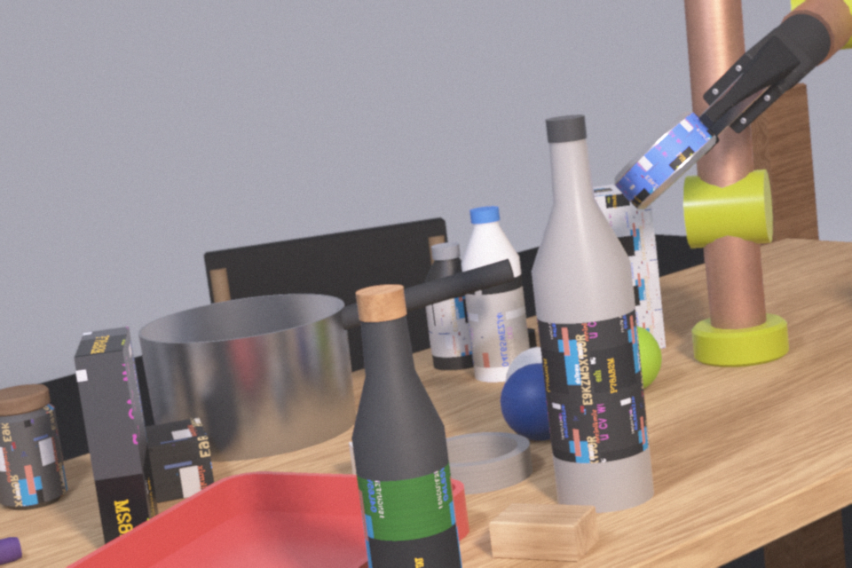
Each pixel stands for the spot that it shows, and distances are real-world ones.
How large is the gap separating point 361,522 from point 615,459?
20.8cm

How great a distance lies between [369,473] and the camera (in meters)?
1.07

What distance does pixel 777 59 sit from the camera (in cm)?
139.0

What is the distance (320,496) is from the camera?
1372 millimetres

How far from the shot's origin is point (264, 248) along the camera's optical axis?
289.4 cm

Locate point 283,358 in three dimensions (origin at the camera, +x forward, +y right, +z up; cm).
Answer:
(156.0, -13.1, -6.8)

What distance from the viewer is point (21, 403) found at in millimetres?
1478

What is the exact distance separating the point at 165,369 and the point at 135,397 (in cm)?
20.9

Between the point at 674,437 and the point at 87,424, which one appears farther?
the point at 674,437

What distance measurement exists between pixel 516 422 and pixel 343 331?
22.3 centimetres

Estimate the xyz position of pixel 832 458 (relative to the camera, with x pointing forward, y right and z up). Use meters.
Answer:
(1.364, 0.326, -0.140)

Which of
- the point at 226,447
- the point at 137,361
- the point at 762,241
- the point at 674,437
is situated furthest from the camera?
the point at 137,361

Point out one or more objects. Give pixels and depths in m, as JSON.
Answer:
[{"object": "block", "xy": [544, 532], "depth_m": 1.210}, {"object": "box", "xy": [115, 430], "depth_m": 1.326}]

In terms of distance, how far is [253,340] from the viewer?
1.55 metres

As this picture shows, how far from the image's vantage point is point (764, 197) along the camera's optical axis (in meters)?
1.65

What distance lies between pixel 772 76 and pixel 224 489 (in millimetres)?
559

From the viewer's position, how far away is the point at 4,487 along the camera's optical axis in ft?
4.90

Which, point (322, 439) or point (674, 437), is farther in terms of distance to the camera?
point (322, 439)
